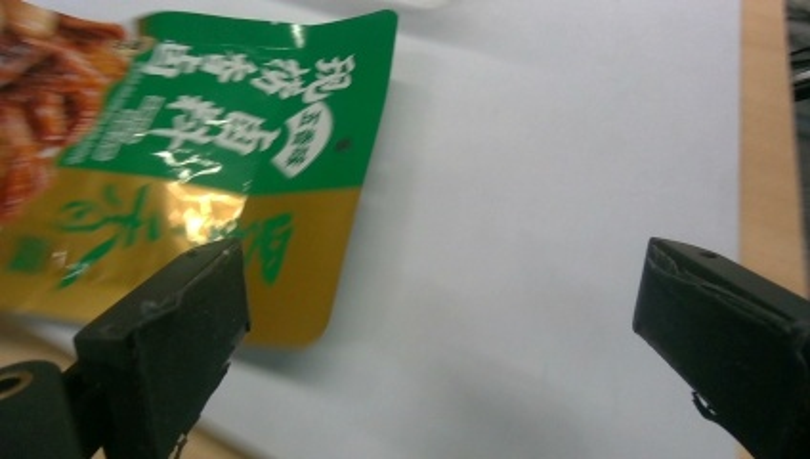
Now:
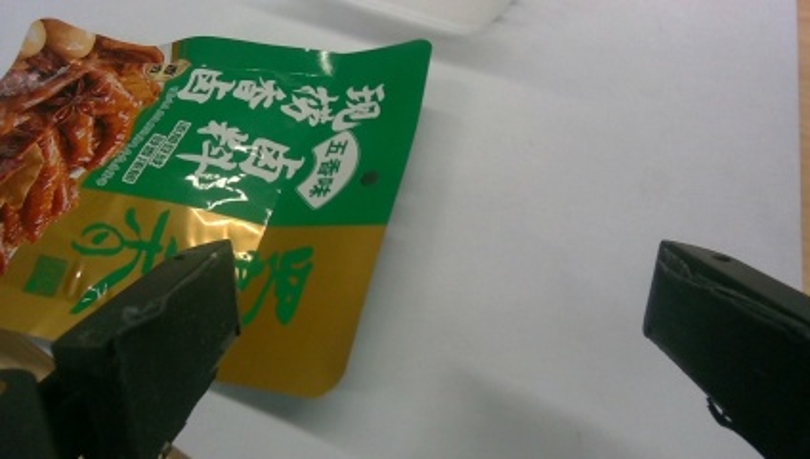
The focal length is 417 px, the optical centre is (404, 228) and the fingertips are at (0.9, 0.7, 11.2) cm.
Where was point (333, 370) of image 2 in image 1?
[316, 323]
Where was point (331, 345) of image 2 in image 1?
[314, 299]
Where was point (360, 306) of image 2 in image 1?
[339, 263]
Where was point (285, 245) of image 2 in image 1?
[265, 213]
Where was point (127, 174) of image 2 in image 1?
[101, 152]
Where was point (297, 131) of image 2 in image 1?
[268, 103]
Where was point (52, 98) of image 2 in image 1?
[19, 79]
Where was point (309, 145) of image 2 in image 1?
[283, 116]
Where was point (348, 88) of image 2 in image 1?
[318, 60]
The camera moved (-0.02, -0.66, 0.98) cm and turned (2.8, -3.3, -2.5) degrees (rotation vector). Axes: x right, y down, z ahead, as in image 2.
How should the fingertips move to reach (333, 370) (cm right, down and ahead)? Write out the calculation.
Match in image 1: (316, 323)
Lens distortion: small
With the camera's turn undone = (316, 323) rotated by (-2.8, 3.3, 2.5) degrees = (335, 340)
Shift in y = 340 - 370 = -30 px
Pixels from centre = 340 - 228 = 112 px
Depth = (focal length * move down - pixels from centre * move ahead) / shift = (417 * (-0.66) - 112 * 0.98) / (-30) = (-275.22 - 109.76) / (-30) = -384.98 / (-30) = 12.8 cm
Right of the camera = (x - centre x) * depth / focal length = (333 - 404) * 12.8 / 417 = -2.2 cm
Down from the camera = (y - centre y) * depth / focal length = (370 - 228) * 12.8 / 417 = 4.4 cm
Offset = (right, down, depth) - fingertips = (-2.2, 4.4, 12.8) - (0.9, 0.7, 11.2) = (-3.1, 3.7, 1.6) cm
Between the fingers? no
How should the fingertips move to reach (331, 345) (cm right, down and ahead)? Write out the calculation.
Match in image 1: (314, 299)
Lens distortion: small
With the camera's turn undone = (314, 299) rotated by (-2.8, 3.3, 2.5) degrees = (335, 316)
Shift in y = 316 - 345 = -29 px
Pixels from centre = 316 - 228 = 88 px
Depth = (focal length * move down - pixels from centre * move ahead) / shift = (417 * (-0.66) - 88 * 0.98) / (-29) = (-275.22 - 86.24) / (-29) = -361.46 / (-29) = 12.5 cm
Right of the camera = (x - centre x) * depth / focal length = (331 - 404) * 12.5 / 417 = -2.2 cm
Down from the camera = (y - centre y) * depth / focal length = (345 - 228) * 12.5 / 417 = 3.5 cm
Offset = (right, down, depth) - fingertips = (-2.2, 3.5, 12.5) - (0.9, 0.7, 11.2) = (-3.1, 2.8, 1.3) cm
Between the fingers? no
